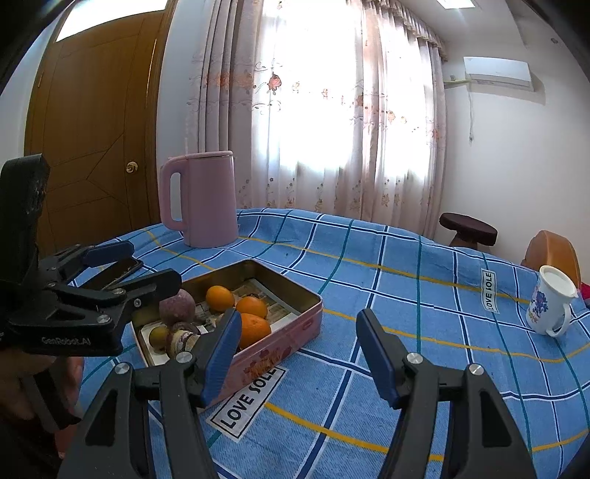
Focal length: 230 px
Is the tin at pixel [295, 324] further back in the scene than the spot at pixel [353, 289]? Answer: No
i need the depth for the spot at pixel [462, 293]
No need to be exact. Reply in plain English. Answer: From where the picture was taken, the spot at pixel [462, 293] is about 32 cm away.
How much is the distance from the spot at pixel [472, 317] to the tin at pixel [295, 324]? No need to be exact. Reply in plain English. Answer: The actual distance between the spot at pixel [472, 317] and the tin at pixel [295, 324] is close to 28 cm.
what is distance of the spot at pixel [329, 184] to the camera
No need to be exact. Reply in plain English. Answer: The spot at pixel [329, 184] sits 136 cm from the camera.
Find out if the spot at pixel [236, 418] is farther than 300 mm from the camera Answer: No
